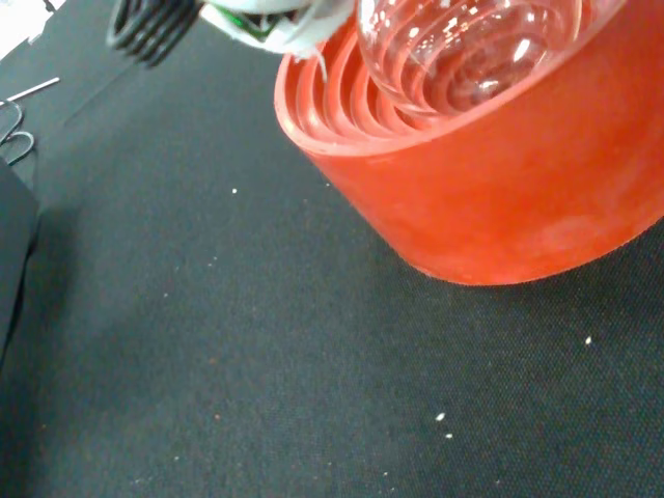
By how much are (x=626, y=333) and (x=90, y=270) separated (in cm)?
22.3

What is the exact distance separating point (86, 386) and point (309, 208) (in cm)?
10.2

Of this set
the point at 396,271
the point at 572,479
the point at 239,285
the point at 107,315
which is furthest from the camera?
the point at 107,315

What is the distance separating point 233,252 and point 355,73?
82 millimetres

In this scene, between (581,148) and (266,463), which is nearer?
(581,148)

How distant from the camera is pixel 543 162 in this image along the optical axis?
11.7 centimetres

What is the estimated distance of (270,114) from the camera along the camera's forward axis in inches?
10.37

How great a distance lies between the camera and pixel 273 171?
9.28 inches

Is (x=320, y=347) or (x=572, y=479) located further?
(x=320, y=347)

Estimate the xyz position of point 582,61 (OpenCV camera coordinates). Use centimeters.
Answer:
(4.1, -3.1, 10.5)

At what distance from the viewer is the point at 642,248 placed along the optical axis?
132 millimetres

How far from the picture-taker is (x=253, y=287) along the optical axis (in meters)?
0.202

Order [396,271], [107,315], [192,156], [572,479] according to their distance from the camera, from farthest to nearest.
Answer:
[192,156], [107,315], [396,271], [572,479]

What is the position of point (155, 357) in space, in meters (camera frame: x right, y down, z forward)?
(-0.060, 0.036, 0.212)

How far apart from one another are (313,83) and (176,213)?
4.79 inches

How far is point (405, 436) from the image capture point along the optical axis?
0.457ft

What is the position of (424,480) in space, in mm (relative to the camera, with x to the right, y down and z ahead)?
(18, 47, 131)

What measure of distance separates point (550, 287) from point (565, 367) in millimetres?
20

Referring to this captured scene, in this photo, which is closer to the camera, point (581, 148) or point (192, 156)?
point (581, 148)

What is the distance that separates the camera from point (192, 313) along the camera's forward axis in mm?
213

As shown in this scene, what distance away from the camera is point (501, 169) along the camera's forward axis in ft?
0.386

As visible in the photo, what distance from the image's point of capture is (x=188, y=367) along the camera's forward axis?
198 mm
